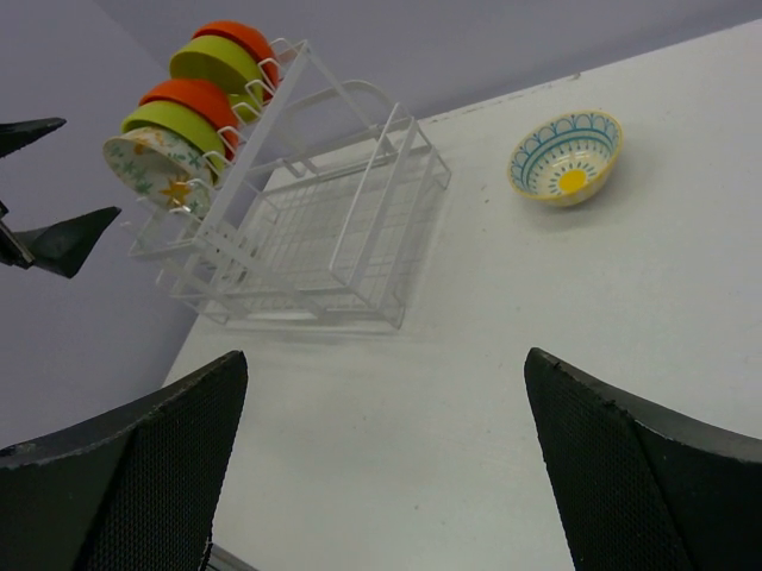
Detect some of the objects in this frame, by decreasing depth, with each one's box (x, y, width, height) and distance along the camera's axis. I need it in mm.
- white dish rack: [123, 39, 327, 288], 812 mm
- blue patterned bowl: [508, 111, 115, 96], 542 mm
- orange bowl: [193, 20, 87, 81], 530 mm
- green bowl: [169, 36, 93, 65], 504 mm
- orange bowl: [139, 79, 99, 80], 492 mm
- white floral bowl: [104, 126, 108, 92], 477 mm
- green bowl: [121, 101, 104, 71], 469 mm

